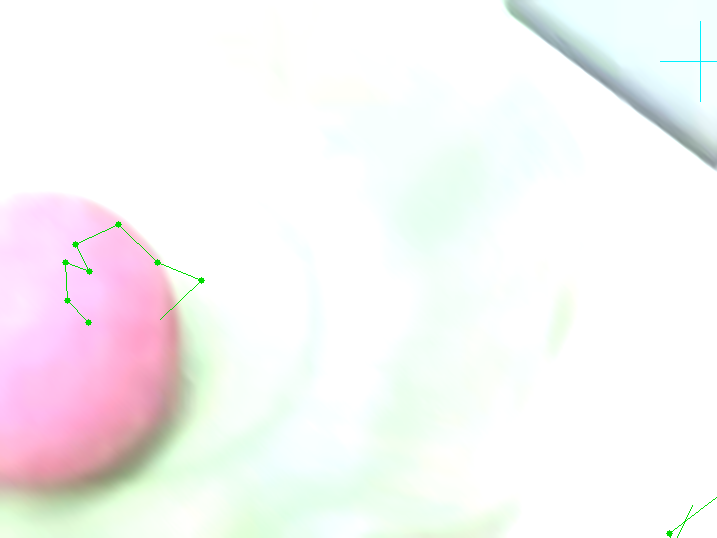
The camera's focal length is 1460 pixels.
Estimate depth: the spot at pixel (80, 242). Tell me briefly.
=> About 323 mm from the camera.
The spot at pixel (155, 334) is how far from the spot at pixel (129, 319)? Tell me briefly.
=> About 9 mm.
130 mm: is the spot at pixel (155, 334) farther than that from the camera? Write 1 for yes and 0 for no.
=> 1
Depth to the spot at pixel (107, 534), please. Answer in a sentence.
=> The spot at pixel (107, 534) sits about 346 mm away.
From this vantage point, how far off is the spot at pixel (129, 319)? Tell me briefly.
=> Close to 323 mm.
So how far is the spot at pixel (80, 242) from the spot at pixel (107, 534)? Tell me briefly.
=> 72 mm
